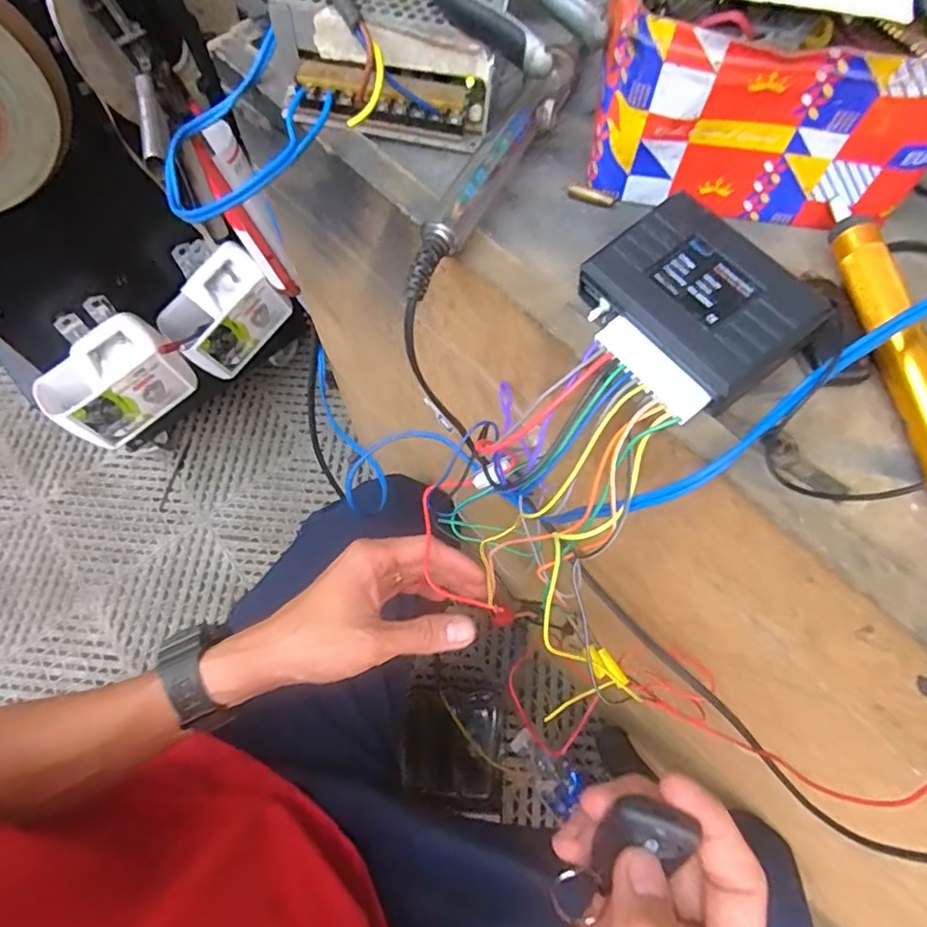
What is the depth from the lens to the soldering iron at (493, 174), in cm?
29.4
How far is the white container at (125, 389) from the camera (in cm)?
71.5
